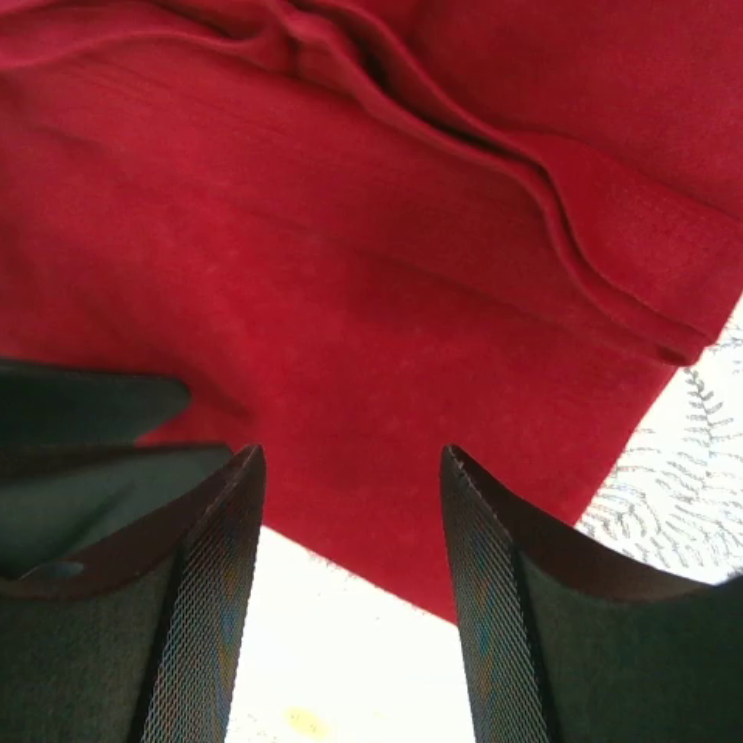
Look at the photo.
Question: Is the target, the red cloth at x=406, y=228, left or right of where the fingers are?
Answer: right

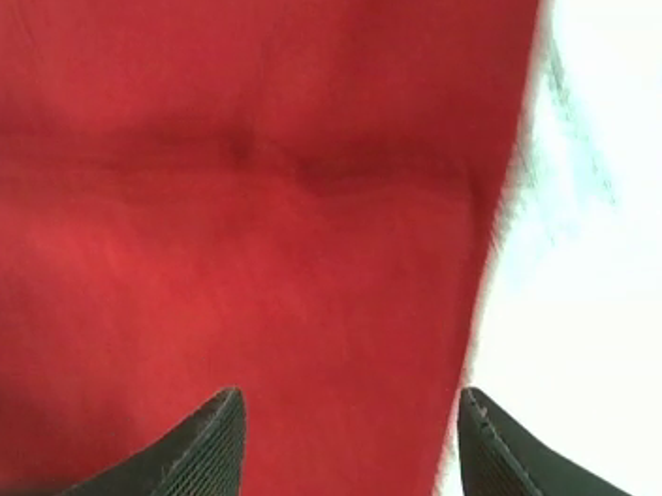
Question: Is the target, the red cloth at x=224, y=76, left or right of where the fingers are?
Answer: left

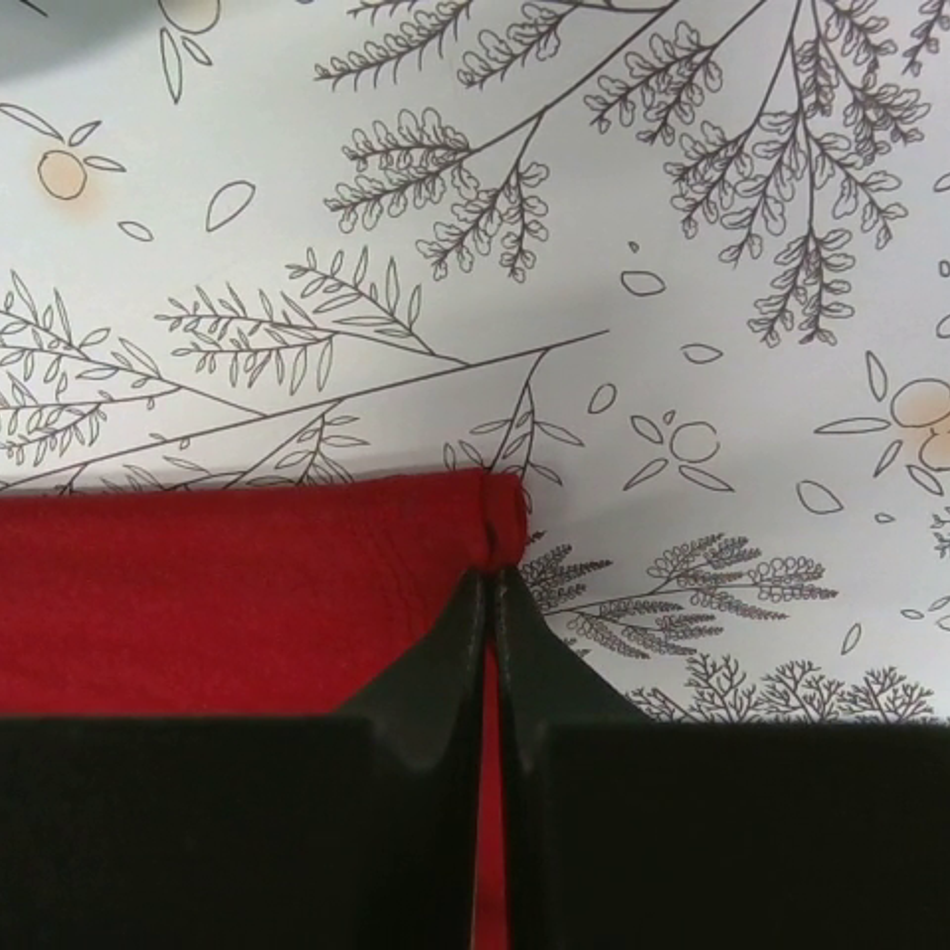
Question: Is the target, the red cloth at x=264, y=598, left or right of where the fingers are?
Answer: left

